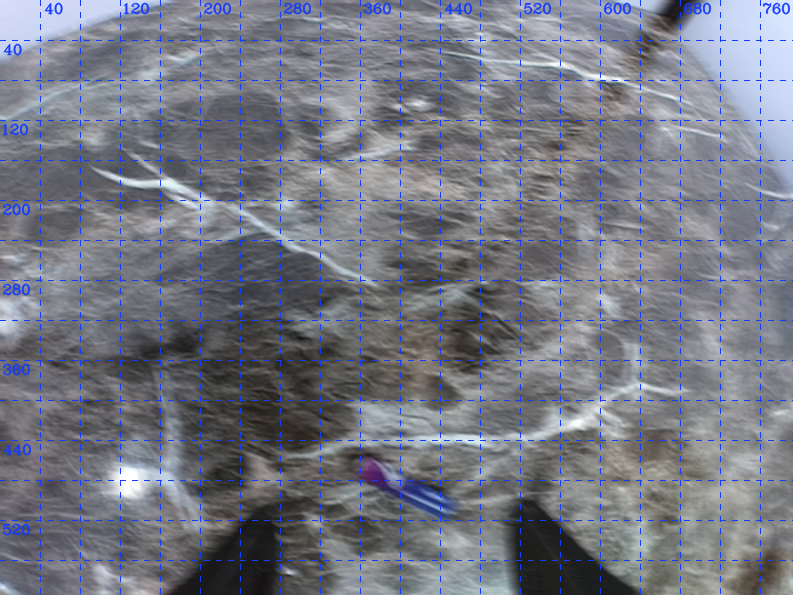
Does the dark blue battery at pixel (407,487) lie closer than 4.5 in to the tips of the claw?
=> yes
